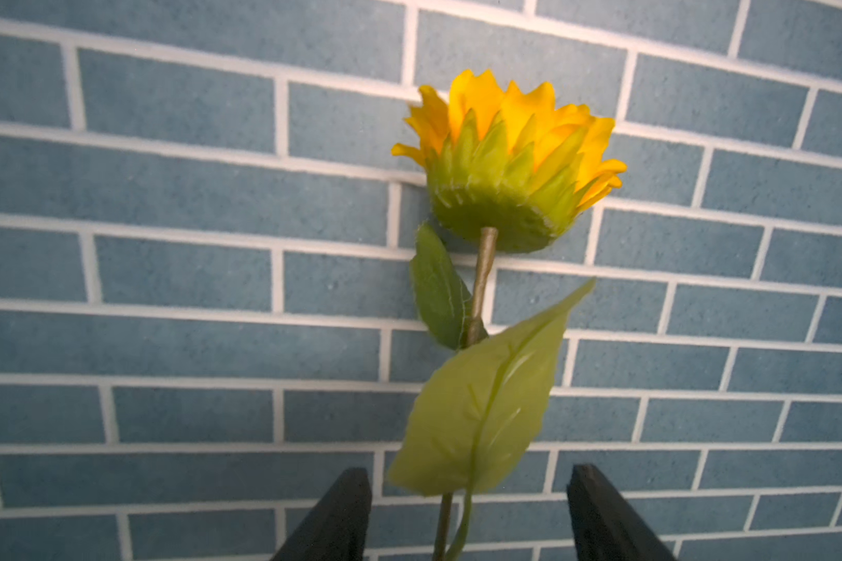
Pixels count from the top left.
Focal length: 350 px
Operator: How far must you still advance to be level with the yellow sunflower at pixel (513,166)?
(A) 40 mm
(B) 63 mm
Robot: B
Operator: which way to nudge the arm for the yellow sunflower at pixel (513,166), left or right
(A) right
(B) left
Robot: A
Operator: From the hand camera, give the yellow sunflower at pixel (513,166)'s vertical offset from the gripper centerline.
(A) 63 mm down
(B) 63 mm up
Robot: B
